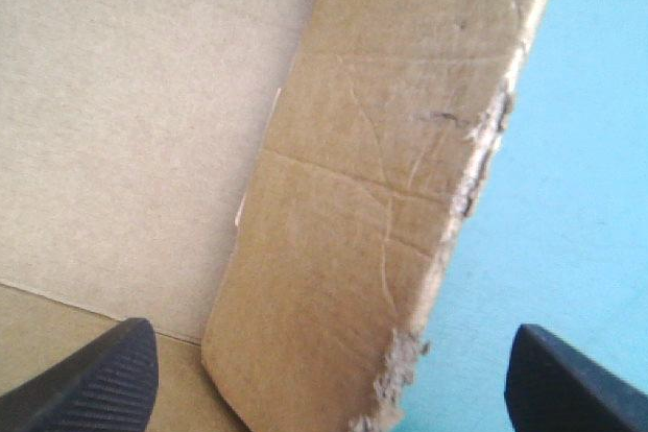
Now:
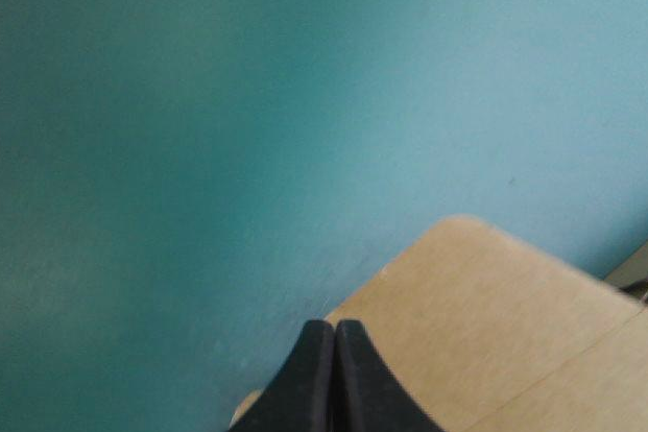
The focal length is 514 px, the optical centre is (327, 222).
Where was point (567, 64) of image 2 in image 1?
out of view
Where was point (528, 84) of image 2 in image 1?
out of view
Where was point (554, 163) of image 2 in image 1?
out of view
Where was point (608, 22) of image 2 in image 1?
out of view
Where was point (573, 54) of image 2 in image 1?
out of view
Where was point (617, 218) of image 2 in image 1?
out of view
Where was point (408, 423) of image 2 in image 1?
on the gripper
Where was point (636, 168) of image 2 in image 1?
out of view
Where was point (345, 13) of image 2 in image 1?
out of view
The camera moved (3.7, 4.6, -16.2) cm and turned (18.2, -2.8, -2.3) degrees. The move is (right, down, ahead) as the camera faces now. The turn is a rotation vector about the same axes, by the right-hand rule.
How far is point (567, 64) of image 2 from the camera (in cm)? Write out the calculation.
In image 1: out of view, so can't triangulate
Depth by eye ~ 41.8 cm
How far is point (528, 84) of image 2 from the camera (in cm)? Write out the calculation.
In image 1: out of view, so can't triangulate
Depth by eye ~ 41.5 cm
